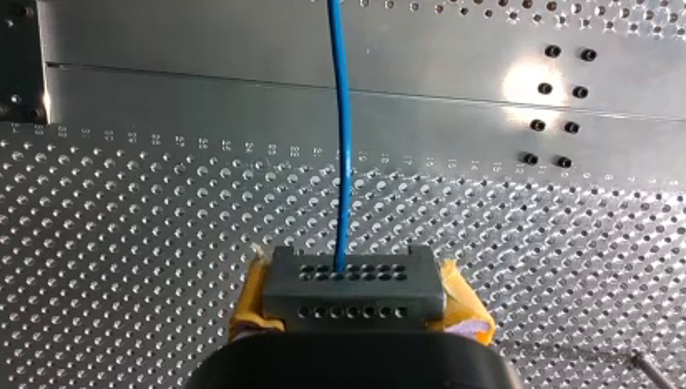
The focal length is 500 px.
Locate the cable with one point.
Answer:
[343,143]

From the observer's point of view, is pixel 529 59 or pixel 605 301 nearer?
pixel 529 59

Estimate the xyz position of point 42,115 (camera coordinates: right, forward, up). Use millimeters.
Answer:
(-253, 424, 66)

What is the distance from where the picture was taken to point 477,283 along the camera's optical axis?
1.561 ft

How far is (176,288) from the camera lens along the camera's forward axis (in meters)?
0.475

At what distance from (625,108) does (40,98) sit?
49.3 cm

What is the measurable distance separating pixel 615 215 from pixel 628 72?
0.126 metres

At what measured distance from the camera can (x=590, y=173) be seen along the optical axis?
1.463ft

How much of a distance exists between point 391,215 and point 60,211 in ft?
0.983

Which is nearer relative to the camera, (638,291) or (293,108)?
(293,108)

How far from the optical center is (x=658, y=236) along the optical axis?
0.463 meters

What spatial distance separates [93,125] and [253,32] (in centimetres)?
15.9

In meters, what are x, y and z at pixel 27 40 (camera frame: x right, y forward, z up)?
(-0.255, 0.409, 0.124)

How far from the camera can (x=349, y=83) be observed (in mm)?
423

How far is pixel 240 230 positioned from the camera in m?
0.460

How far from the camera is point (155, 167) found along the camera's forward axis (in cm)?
44.4

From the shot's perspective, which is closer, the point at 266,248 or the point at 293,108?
the point at 293,108

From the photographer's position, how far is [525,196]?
452mm
